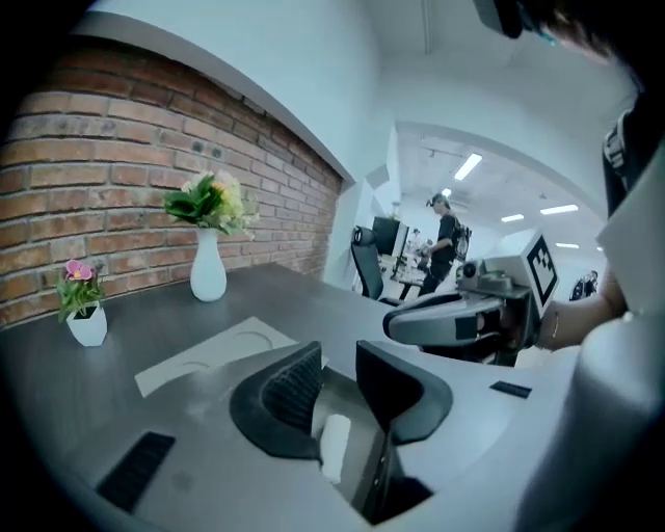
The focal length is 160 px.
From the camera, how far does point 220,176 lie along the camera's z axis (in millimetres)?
310

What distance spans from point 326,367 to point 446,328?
0.214 metres

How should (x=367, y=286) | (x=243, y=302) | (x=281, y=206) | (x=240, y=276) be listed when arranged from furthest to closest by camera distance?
(x=367, y=286) > (x=281, y=206) > (x=240, y=276) > (x=243, y=302)

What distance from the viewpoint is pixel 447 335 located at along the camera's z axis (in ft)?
0.342

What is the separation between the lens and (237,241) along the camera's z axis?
599mm

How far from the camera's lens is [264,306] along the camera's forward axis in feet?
1.438

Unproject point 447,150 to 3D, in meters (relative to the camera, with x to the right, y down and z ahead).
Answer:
(2.186, -2.250, 2.246)

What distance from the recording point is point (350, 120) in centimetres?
84.6

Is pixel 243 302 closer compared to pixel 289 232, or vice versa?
pixel 243 302

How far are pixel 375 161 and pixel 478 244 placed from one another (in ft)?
15.893

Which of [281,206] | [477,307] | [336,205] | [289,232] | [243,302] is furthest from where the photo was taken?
[336,205]

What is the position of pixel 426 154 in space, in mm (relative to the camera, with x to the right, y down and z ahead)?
(1959, -2384, 2657)

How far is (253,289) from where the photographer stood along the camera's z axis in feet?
1.672

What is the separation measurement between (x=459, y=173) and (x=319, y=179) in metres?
3.582

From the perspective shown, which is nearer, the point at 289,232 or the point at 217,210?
the point at 217,210

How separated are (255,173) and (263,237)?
0.984 ft

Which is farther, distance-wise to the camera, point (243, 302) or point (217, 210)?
point (243, 302)

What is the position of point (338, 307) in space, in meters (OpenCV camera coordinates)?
(0.012, 0.145, 0.537)

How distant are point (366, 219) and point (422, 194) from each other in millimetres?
4280

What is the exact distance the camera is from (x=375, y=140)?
1.110 m

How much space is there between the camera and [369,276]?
126.0 cm

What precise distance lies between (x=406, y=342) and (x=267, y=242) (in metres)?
0.781

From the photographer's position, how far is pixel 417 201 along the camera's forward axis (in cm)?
463.5
